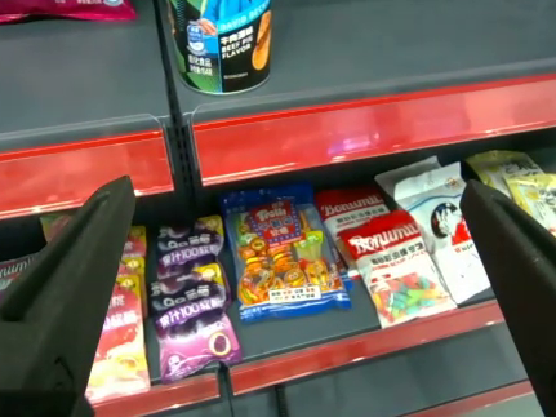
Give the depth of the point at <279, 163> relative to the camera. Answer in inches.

10.9 inches

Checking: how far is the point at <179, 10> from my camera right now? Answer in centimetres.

25.0 centimetres

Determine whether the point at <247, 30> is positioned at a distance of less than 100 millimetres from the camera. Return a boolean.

false

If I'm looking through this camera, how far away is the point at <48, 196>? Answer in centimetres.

25.2 centimetres

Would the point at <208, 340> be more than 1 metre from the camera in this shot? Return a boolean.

false

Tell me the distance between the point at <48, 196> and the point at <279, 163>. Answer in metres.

0.144 metres

